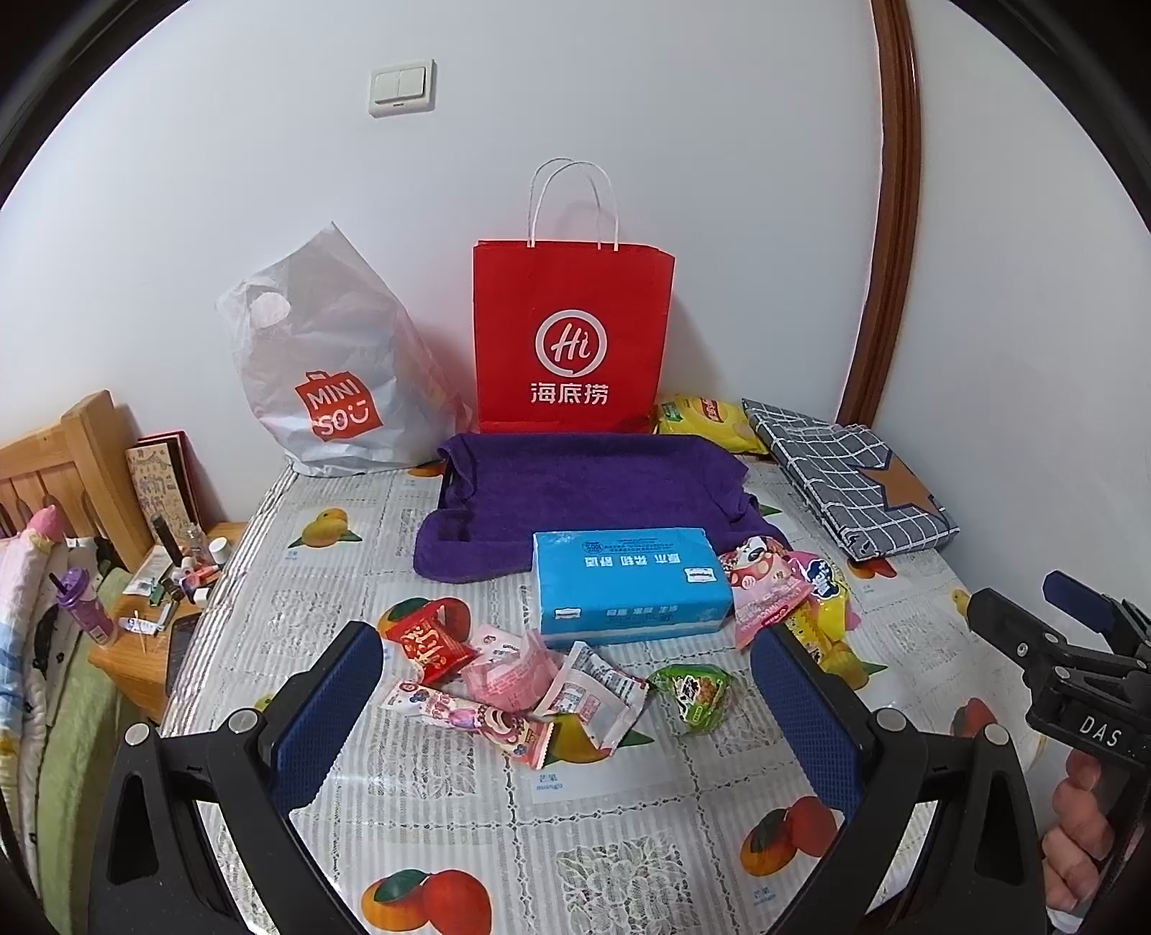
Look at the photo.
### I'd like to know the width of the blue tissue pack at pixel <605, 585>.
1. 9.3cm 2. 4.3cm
1

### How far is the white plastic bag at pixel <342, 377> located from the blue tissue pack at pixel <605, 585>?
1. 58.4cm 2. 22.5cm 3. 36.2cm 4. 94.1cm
3

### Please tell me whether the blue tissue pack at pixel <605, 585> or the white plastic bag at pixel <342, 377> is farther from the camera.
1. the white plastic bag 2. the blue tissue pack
1

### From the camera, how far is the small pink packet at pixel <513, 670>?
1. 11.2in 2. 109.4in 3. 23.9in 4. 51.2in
1

